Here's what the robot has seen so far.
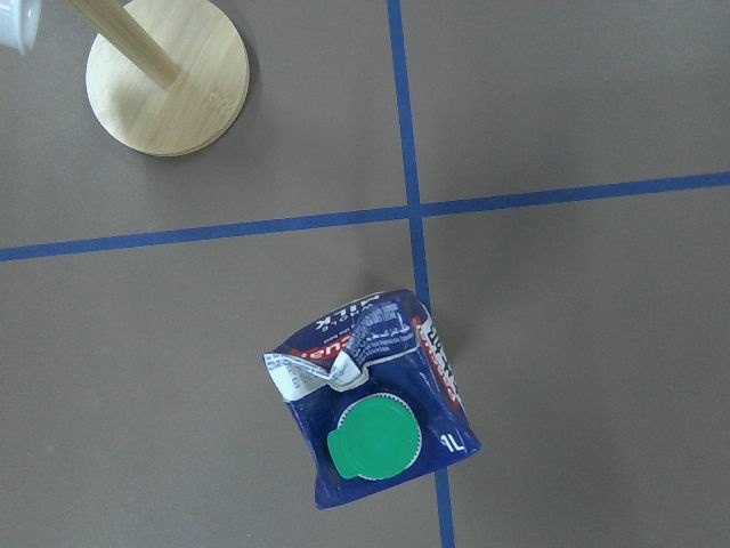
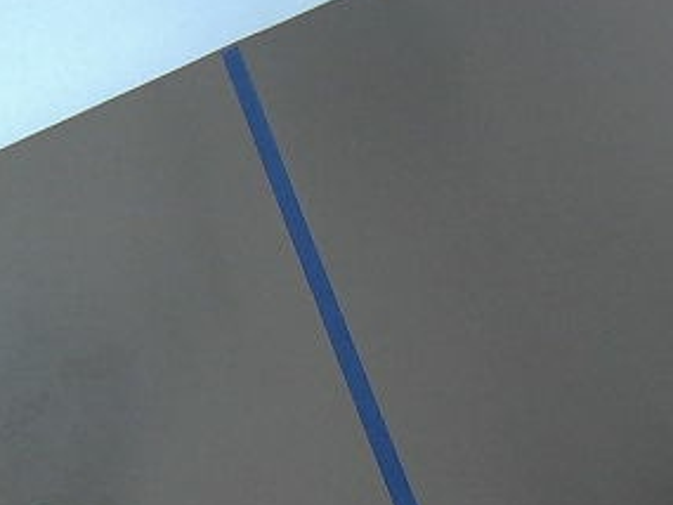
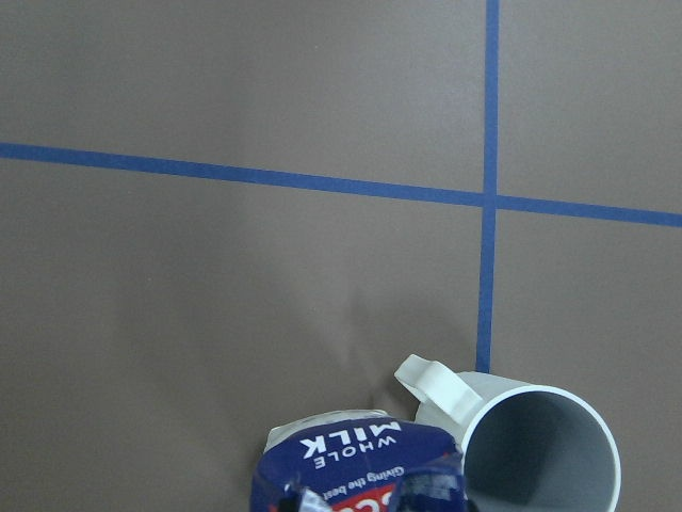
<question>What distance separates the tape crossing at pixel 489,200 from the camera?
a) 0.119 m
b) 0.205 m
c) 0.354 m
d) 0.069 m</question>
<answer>c)</answer>
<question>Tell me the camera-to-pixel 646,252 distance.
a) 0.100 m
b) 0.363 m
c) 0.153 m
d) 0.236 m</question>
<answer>b)</answer>
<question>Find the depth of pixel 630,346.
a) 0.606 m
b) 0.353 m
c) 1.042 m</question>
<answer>b)</answer>
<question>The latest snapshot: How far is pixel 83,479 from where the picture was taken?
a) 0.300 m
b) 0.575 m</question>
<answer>a)</answer>
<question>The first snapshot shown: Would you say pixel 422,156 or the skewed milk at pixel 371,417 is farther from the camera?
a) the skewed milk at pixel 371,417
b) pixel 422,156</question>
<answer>b)</answer>
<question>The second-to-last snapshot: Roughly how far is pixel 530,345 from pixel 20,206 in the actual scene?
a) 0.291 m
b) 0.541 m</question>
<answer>a)</answer>
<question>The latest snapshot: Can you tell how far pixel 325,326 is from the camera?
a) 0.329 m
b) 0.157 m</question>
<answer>a)</answer>
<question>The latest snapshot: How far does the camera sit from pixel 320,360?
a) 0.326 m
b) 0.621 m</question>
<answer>a)</answer>
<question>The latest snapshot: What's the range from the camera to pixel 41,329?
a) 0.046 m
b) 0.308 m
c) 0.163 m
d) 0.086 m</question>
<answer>b)</answer>
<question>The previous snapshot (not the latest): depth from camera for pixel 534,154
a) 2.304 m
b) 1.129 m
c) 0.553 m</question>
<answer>c)</answer>
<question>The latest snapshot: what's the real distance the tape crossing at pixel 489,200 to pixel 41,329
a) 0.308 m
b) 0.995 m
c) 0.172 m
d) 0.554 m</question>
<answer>a)</answer>
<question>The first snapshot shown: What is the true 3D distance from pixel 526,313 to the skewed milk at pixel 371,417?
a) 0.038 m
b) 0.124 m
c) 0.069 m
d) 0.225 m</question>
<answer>d)</answer>
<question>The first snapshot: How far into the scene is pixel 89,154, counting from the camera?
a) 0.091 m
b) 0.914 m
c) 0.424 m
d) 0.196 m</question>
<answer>c)</answer>
